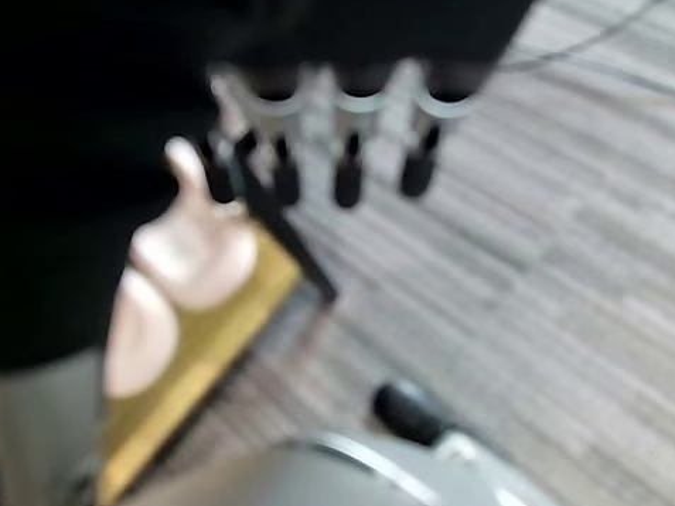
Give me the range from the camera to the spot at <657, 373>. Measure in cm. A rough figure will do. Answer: 57 cm, roughly.
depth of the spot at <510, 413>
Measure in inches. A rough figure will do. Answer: It's roughly 23 in from the lens.
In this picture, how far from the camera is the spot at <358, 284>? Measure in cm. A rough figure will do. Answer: Its depth is about 69 cm.
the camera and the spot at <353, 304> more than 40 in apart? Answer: no
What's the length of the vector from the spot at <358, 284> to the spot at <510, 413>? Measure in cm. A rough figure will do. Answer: Roughly 27 cm in a straight line.
